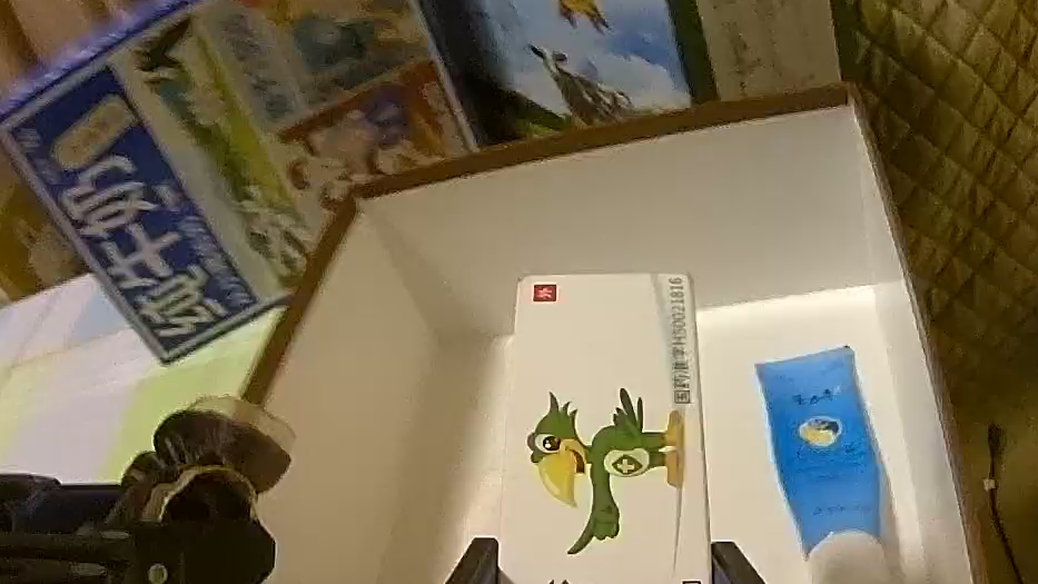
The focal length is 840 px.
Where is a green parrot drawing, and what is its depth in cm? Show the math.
Position in the image: (626, 453)
Opposite edges: (543, 482), (682, 426)
Apparent size = sqrt((682 - 543)**2 + (482 - 426)**2) = 150 px
Physical size ~ 2.6 cm
Distance from the camera = focal length * physical size / apparent size = 840 * 2.6 / 150 = 14.6 cm
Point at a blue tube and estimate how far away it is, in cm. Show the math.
Position in the image: (824, 453)
Opposite edges: (774, 460), (870, 438)
Apparent size = sqrt((870 - 774)**2 + (460 - 438)**2) = 98 px
Physical size ~ 4.2 cm
Distance from the camera = focal length * physical size / apparent size = 840 * 4.2 / 98 = 36.0 cm
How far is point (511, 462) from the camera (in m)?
0.143
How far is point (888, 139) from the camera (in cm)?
55.8
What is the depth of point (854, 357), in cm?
38.5
